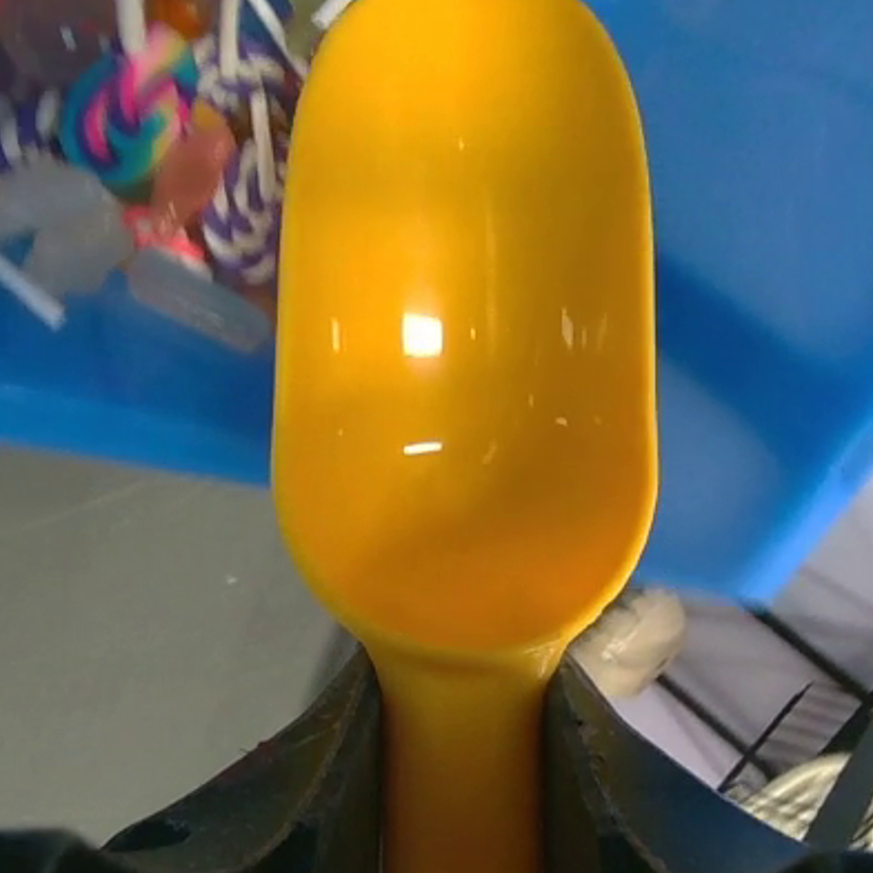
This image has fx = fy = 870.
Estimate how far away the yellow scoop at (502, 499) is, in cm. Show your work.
True span ≈ 5.1 cm
Edge pixels: (276, 499), (656, 499)
Apparent span = 656 − 276 = 380 px
Distance from the camera = focal length × true span ÷ apparent span = 870 × 5.1 ÷ 380 = 11.7 cm
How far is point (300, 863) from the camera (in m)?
0.072
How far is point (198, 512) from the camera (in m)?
0.332
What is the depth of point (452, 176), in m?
0.129
